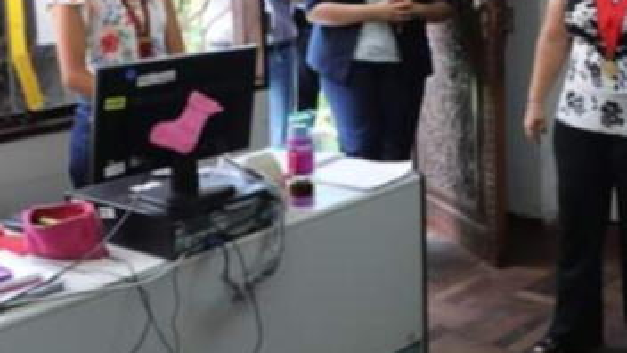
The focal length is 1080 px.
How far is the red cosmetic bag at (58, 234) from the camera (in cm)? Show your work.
Edges: (22, 230), (104, 230)
Real span ≈ 16.4 cm
Span in the image = 104 − 22 = 82 px
Depth = focal length × real span ÷ span in the image = 1080 × 16.4 ÷ 82 = 216.0 cm
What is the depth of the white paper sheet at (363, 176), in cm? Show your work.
Edges: (316, 168), (410, 174)
Real span ≈ 24.3 cm
Span in the image = √((410 − 316)² + (174 − 168)²) = 94 px
Depth = focal length × real span ÷ span in the image = 1080 × 24.3 ÷ 94 = 279.2 cm
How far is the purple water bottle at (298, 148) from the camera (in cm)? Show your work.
Edges: (299, 125), (300, 176)
Real span ≈ 12.6 cm
Span in the image = √((300 − 299)² + (176 − 125)²) = 51 px
Depth = focal length × real span ÷ span in the image = 1080 × 12.6 ÷ 51 = 266.8 cm
